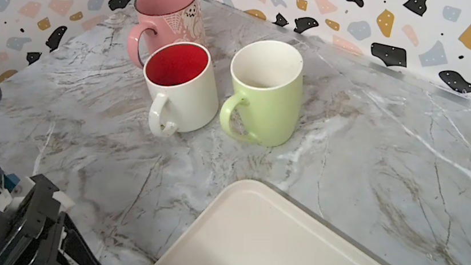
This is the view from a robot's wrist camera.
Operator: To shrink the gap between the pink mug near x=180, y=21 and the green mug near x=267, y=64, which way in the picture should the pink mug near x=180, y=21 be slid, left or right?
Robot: right
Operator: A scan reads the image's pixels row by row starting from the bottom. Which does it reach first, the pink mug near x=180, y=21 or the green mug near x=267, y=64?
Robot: the green mug
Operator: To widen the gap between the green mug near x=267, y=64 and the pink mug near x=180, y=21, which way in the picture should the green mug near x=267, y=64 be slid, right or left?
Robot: right
